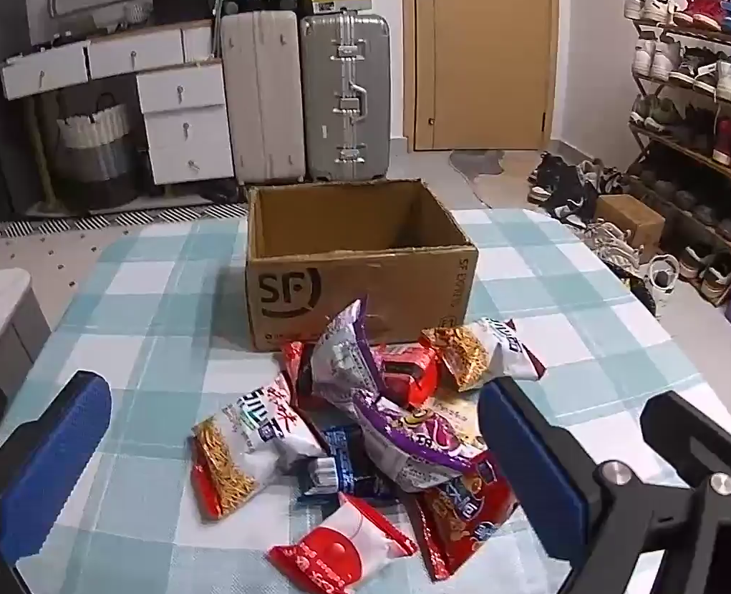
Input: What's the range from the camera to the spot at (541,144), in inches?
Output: roughly 117.1 inches
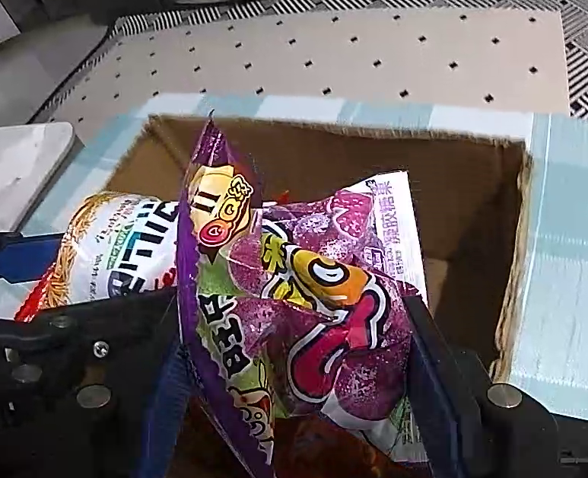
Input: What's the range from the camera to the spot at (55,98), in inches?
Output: roughly 77.3 inches
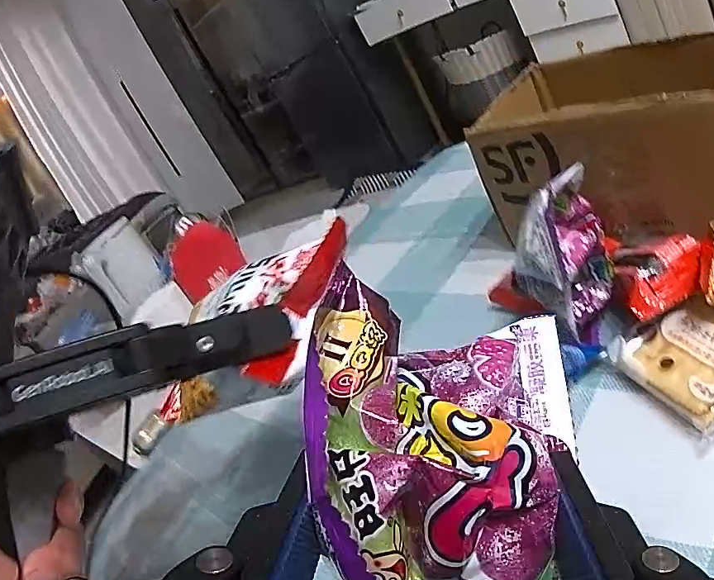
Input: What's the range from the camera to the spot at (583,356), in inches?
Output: roughly 10.3 inches
